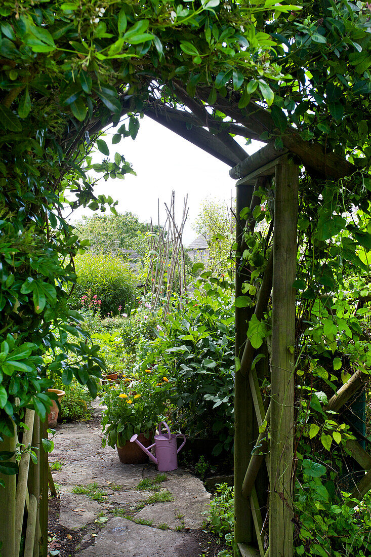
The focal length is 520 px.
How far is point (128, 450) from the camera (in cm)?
414.3
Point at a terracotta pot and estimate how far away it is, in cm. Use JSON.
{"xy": [54, 407], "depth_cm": 483.1}
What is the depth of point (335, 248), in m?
2.327
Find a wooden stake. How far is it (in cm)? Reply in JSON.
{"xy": [243, 391], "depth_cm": 284.8}
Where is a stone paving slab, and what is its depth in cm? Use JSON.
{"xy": [180, 505], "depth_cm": 346.8}
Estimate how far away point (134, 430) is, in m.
4.074
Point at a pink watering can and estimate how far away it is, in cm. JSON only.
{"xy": [163, 449], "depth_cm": 394.1}
